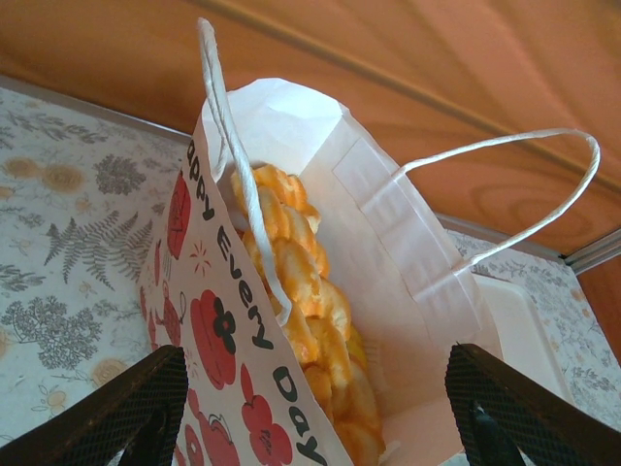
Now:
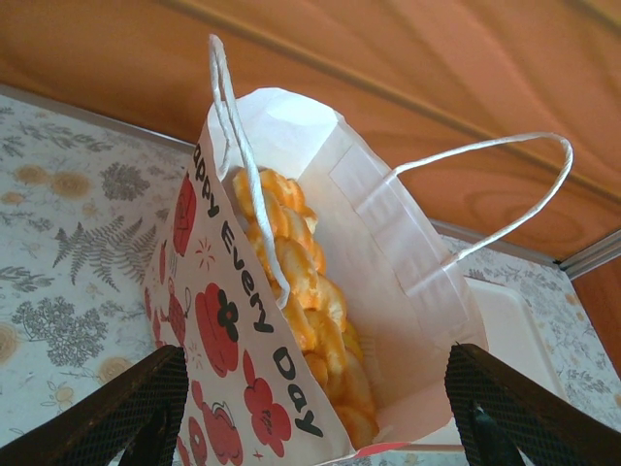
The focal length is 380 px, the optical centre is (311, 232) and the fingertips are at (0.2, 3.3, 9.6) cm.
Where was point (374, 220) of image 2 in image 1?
[380, 220]
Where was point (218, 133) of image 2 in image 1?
[213, 129]
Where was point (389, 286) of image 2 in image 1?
[396, 290]
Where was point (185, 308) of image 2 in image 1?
[180, 313]
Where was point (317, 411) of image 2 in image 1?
[320, 437]
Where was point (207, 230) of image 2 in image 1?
[202, 234]
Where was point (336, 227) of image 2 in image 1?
[340, 226]
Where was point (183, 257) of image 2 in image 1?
[178, 260]
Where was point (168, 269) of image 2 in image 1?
[162, 271]
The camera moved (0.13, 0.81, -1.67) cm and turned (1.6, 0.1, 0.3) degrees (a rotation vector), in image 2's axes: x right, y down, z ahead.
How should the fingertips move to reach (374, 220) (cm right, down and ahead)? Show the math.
Match in image 1: (380, 220)
Lens distortion: small
Without the rotation = (380, 220) rotated by (-1.6, -0.1, -0.3) degrees = (379, 230)
Shift in y = 230 − 220 = 10 px
Pixels from centre = 230 − 232 = -2 px
Depth = (focal length × move down − pixels from centre × move ahead) ÷ shift = (380 × 0.81 − (-2) × (-1.67)) ÷ 10 = (307.8 − 3.34) ÷ 10 = 304.46 ÷ 10 = 30.4 cm
Right of the camera = (x − centre x) × depth ÷ focal length = (374 − 311) × 30.4 ÷ 380 = 5.0 cm
Down from the camera = (y − centre y) × depth ÷ focal length = (220 − 232) × 30.4 ÷ 380 = -1.0 cm
From the fingertips = (right, down, depth) − fingertips = (5.0, -1.0, 30.4) − (0.2, 3.3, 9.6) = (4.8, -4.3, 20.8) cm
Between the fingers? no
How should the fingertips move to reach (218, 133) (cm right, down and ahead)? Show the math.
Match in image 1: (213, 129)
Lens distortion: small
Without the rotation = (213, 129) rotated by (-1.6, -0.1, -0.3) degrees = (212, 141)
Shift in y = 141 − 133 = 8 px, too small to triangulate
Estimated depth ≈ 22.7 cm
Right of the camera = (x − centre x) × depth ÷ focal length = (218 − 311) × 22.7 ÷ 380 = -5.6 cm
Down from the camera = (y − centre y) × depth ÷ focal length = (133 − 232) × 22.7 ÷ 380 = -5.9 cm
From the fingertips = (right, down, depth) − fingertips = (-5.6, -5.9, 22.7) − (0.2, 3.3, 9.6) = (-5.8, -9.2, 13.1) cm
Between the fingers? no
